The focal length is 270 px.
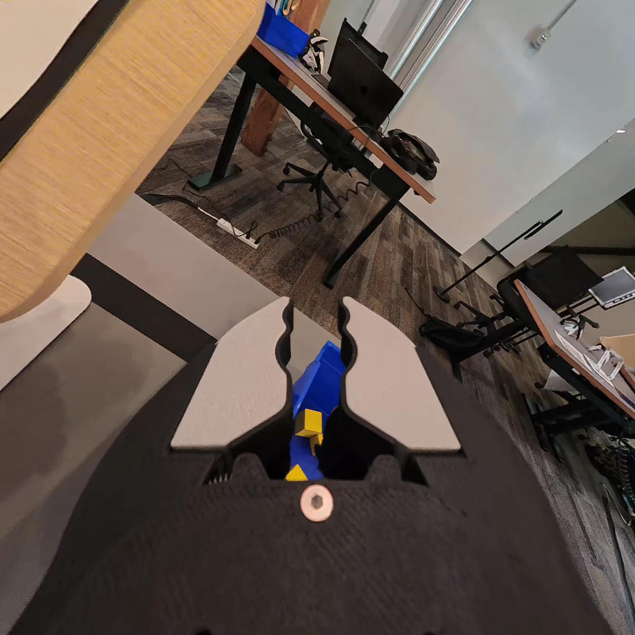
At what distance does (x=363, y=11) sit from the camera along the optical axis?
2.650 meters

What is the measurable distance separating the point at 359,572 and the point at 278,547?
0.044ft

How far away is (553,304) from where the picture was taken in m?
2.534

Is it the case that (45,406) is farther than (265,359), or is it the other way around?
(45,406)

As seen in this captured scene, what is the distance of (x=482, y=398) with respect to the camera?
217.8cm

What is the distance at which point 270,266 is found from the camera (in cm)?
164.7

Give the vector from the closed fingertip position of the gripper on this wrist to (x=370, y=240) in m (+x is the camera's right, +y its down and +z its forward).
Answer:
(0.554, -0.796, 2.632)

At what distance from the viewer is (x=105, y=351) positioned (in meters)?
0.271

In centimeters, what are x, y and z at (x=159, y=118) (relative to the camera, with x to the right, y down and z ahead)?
(-6.7, -8.5, 11.3)

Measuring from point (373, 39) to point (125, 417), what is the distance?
3.838m

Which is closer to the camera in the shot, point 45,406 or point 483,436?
point 483,436

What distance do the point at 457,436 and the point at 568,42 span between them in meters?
4.684

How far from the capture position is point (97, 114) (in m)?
0.108

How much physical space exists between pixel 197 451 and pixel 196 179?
6.445ft

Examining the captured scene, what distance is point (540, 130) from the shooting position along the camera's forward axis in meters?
3.203

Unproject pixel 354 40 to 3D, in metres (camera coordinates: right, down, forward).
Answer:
(0.227, -1.708, 1.641)

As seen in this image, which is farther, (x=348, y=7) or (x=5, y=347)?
(x=348, y=7)

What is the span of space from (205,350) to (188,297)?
30.3cm

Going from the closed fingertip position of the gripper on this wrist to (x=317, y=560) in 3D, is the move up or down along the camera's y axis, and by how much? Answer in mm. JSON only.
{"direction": "down", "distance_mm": 47}

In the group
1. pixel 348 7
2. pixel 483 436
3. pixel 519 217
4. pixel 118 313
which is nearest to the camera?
pixel 483 436

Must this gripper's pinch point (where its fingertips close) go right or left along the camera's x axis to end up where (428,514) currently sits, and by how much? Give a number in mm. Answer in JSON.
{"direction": "right", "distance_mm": 21}

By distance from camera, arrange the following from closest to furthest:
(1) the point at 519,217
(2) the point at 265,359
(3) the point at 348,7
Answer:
(2) the point at 265,359 < (3) the point at 348,7 < (1) the point at 519,217

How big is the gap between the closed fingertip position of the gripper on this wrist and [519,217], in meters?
5.690

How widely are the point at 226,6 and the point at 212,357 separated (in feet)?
0.490

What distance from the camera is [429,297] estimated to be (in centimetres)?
276.8

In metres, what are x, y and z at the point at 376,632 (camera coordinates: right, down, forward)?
(0.008, 0.043, 0.036)

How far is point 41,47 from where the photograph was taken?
103 mm
